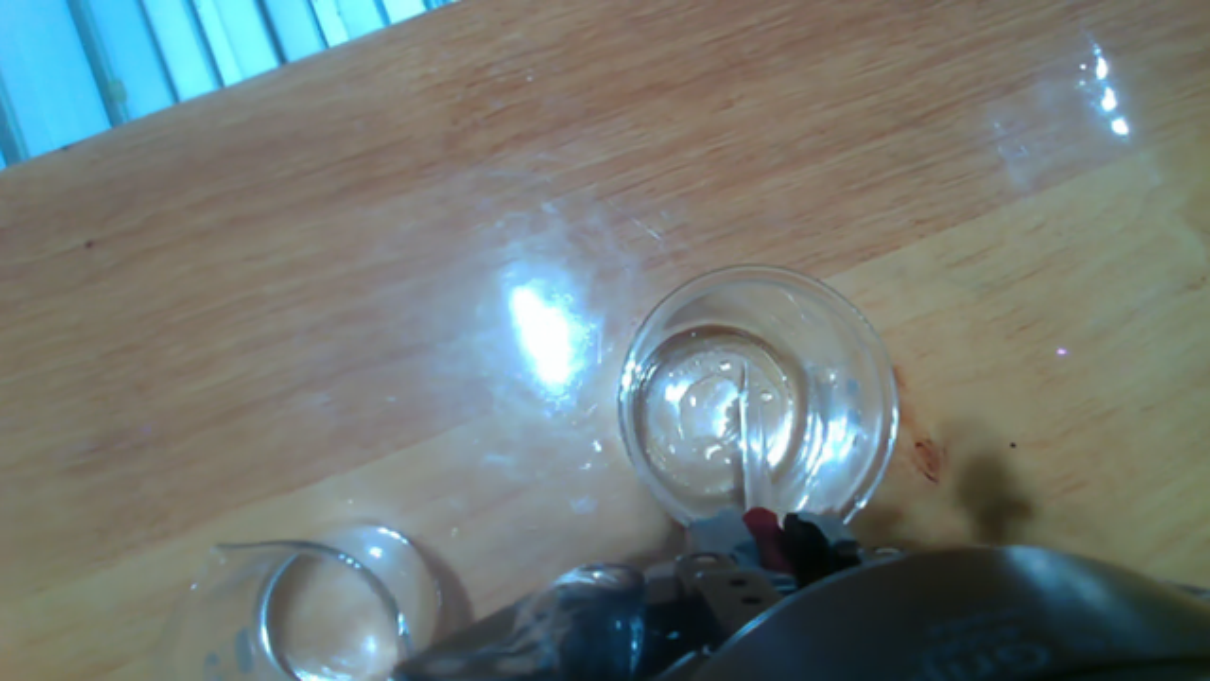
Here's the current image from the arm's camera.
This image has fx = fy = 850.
Input: Determine the physical width of the shallow colourless liquid @ 687,403.
Output: Roughly 2.6 in.
